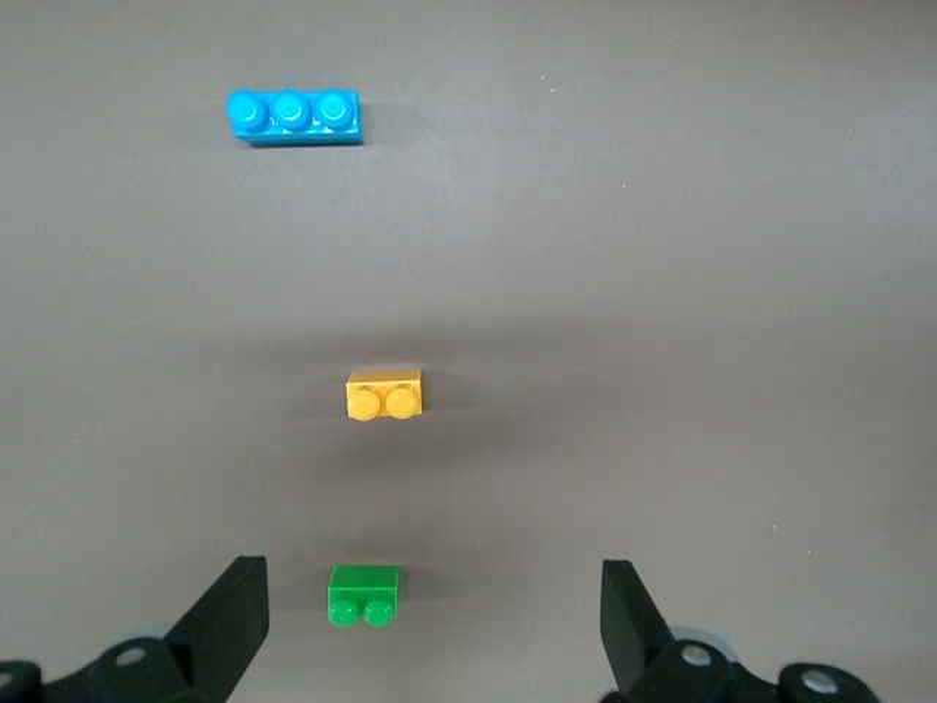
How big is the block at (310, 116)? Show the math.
Actual size ≈ 9.4 cm
Edges: (229, 116), (359, 116)
Size in pixels = 359 - 229 = 130 px
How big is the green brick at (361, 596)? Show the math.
Actual size ≈ 6.2 cm
Edges: (328, 596), (397, 596)
Size in pixels = 397 - 328 = 69 px
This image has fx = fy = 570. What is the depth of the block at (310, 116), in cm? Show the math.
Distance = focal length · actual size / size in pixels = 570 · 9.4 / 130 = 41.2 cm
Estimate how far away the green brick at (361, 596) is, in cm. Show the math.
Distance = focal length · actual size / size in pixels = 570 · 6.2 / 69 = 51.2 cm
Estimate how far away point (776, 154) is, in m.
0.51
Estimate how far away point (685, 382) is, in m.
0.54
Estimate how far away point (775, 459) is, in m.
0.57
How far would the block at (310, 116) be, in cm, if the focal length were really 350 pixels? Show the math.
Distance = focal length · actual size / size in pixels = 350 · 9.4 / 130 = 25.3 cm
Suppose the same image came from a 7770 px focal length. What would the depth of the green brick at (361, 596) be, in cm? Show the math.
Distance = focal length · actual size / size in pixels = 7770 · 6.2 / 69 = 698.2 cm
